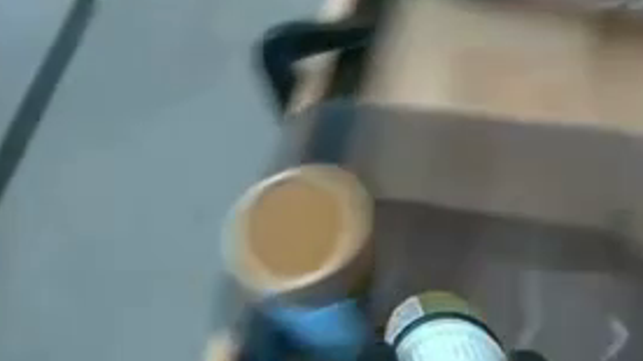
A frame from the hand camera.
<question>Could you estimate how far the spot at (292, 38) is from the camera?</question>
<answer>Around 48.6 cm.</answer>
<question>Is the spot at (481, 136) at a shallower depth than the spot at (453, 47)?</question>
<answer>yes</answer>
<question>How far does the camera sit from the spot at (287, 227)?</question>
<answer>The depth is 31.9 cm.</answer>
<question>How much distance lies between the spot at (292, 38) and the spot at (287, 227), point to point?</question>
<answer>~19.9 cm</answer>
